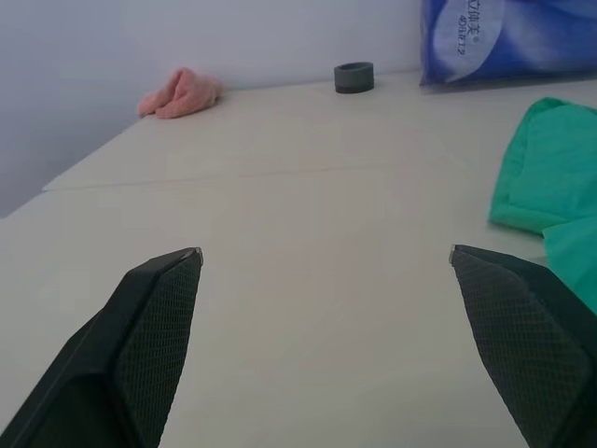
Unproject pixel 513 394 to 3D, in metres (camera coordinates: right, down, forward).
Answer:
(0.043, 0.034, 0.073)

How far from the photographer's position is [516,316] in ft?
0.24

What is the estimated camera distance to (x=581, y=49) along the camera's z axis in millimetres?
457

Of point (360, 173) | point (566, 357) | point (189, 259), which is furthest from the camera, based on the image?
point (360, 173)

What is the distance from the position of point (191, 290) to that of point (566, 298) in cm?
8.1

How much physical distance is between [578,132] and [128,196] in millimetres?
408

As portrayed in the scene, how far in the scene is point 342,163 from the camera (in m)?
0.36

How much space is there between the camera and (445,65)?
0.49 meters

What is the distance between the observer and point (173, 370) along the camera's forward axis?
0.258ft

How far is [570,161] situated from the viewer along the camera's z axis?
0.847ft

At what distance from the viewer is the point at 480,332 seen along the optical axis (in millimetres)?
87

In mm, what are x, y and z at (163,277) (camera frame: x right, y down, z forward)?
(-28, 11, 76)

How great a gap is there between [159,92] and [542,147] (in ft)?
1.88

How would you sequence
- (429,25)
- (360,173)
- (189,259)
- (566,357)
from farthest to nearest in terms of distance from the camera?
(429,25), (360,173), (189,259), (566,357)

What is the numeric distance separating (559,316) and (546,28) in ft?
1.78

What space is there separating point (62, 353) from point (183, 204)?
28.6 cm

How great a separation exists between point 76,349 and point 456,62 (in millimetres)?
542

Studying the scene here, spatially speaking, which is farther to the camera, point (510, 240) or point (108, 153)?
point (108, 153)

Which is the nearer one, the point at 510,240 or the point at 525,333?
the point at 525,333

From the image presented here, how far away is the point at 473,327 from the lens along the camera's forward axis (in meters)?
0.09

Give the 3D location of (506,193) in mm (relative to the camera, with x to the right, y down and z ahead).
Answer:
(141, -21, 249)

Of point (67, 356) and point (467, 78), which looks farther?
point (467, 78)

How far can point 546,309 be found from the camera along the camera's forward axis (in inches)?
2.53
